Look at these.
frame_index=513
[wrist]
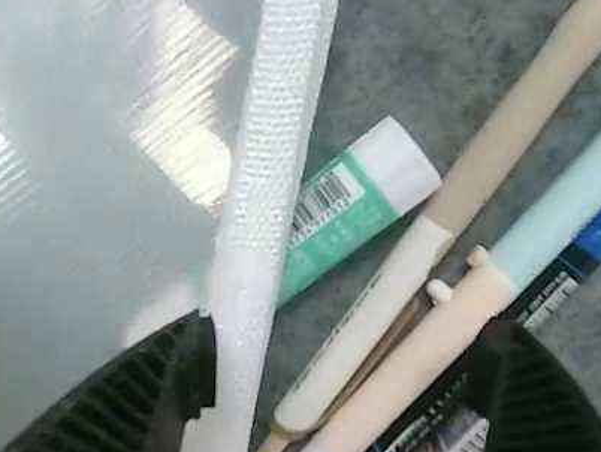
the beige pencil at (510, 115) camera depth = 147 millimeters.
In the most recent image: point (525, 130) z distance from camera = 148 millimeters.
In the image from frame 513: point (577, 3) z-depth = 142 millimeters.
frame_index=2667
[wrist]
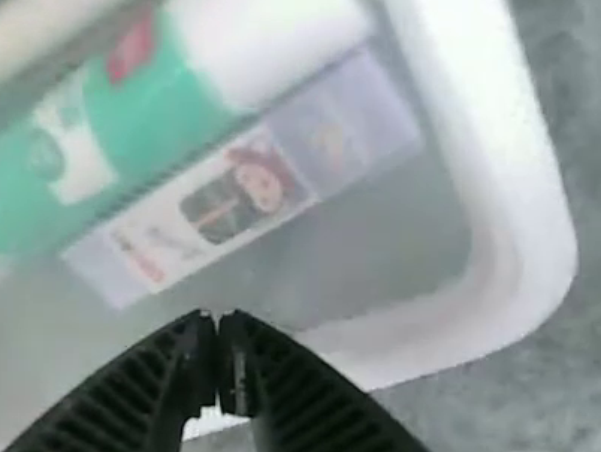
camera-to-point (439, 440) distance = 149 millimeters.
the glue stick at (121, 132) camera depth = 110 millimeters.
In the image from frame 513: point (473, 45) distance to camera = 146 millimeters.
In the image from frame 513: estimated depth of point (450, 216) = 154 millimeters.
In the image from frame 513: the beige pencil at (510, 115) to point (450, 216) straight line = 25 millimeters.
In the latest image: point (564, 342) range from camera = 131 millimeters.
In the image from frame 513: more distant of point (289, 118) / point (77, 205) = Point (77, 205).
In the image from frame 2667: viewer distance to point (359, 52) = 105 millimeters.
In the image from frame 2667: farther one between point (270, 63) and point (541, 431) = Point (541, 431).
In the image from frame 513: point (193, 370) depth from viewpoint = 115 millimeters.
